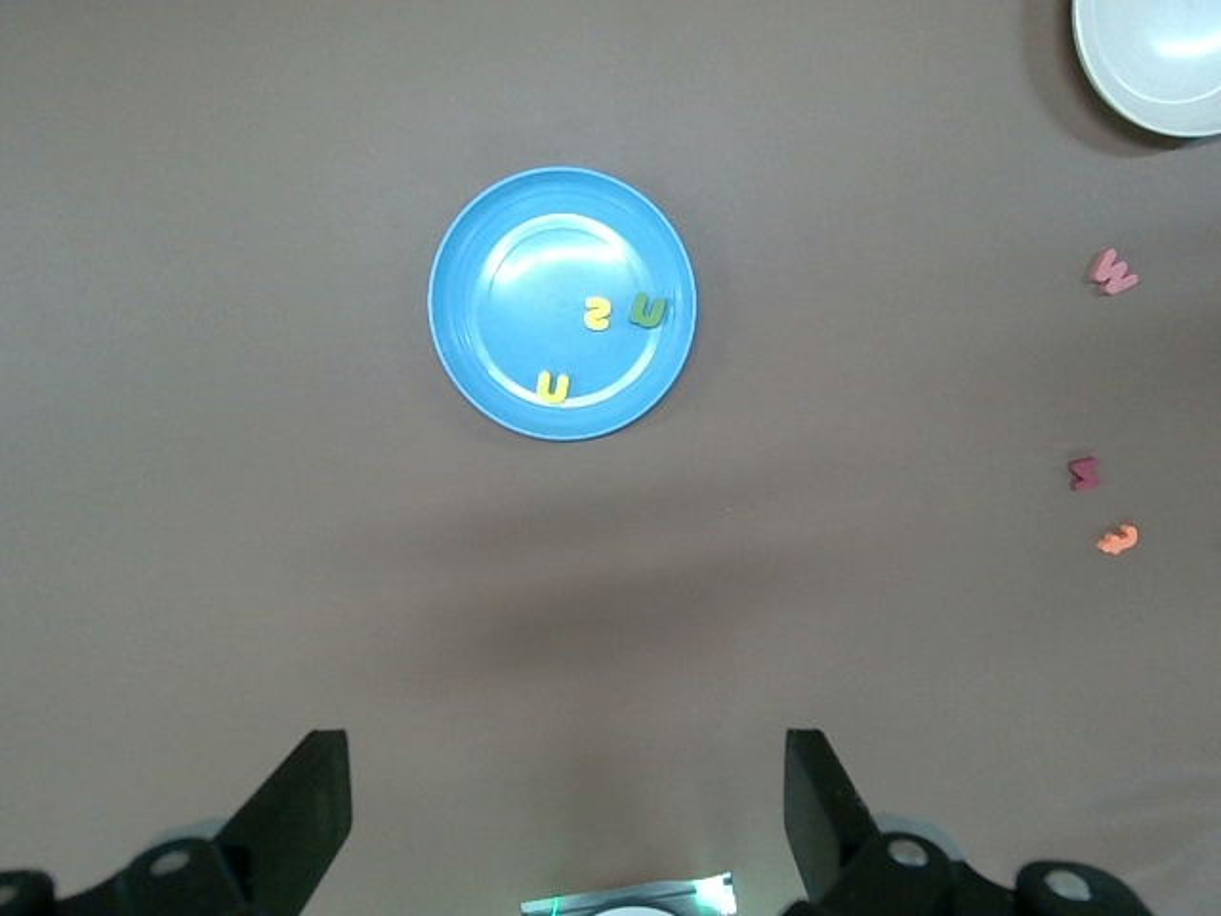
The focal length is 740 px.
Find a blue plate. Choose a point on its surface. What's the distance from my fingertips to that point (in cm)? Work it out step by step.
Where the fingertips would meet: at (570, 746), depth ≈ 16.4 cm
Blue plate: at (561, 287), depth ≈ 56.0 cm
Ahead = object depth - fingertip depth = 56.0 - 16.4 = 39.6 cm
Right of the fingertips ≈ -3.1 cm
Down from the fingertips ≈ -19.8 cm
Straight-line distance = √(ahead² + right² + down²) = √(39.6² + (-3.1)² + (-19.8)²) = 44.4 cm
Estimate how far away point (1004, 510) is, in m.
0.612
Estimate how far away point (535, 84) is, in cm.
53.6
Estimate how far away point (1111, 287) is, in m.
0.574
